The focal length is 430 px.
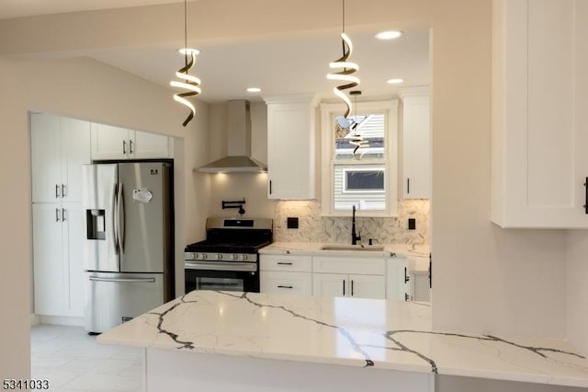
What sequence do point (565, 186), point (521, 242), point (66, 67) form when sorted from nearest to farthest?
point (565, 186), point (521, 242), point (66, 67)

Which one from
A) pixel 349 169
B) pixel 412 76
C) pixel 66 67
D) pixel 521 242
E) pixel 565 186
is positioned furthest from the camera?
pixel 349 169

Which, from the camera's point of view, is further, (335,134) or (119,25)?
(335,134)

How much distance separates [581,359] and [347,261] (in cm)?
265

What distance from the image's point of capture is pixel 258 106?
4.96m

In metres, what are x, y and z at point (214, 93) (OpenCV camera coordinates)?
(-0.82, -1.06, 4.46)

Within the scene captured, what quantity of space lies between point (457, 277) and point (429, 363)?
1.54 feet

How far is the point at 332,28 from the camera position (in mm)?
1994

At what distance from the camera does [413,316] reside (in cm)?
209

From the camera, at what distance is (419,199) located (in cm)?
447

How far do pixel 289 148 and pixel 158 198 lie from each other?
144cm

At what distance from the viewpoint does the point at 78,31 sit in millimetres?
2318

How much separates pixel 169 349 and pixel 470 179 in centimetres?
143

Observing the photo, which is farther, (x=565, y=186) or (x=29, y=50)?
(x=29, y=50)

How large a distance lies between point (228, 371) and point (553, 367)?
1240mm

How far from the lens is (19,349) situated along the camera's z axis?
2.57m

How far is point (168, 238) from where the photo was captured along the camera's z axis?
4488mm

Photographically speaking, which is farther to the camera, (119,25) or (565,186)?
(119,25)

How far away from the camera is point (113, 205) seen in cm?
442

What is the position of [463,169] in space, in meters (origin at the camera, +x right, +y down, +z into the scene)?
(0.73, -0.11, 1.86)

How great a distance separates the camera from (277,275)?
14.1 feet

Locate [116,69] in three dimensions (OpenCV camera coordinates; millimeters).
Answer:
(-1418, -1008, 3447)

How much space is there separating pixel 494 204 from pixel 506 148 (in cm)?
27
